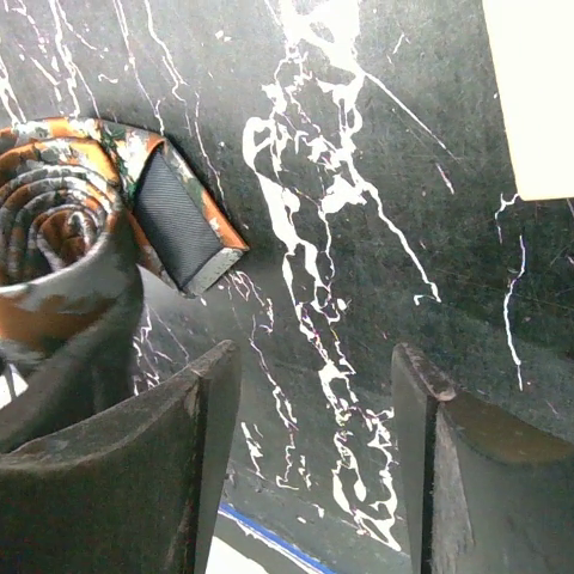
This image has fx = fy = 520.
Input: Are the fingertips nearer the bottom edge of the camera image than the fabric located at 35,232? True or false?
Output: true
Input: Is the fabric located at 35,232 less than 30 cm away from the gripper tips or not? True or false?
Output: true
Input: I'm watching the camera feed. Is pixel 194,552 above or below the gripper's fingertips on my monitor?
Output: below
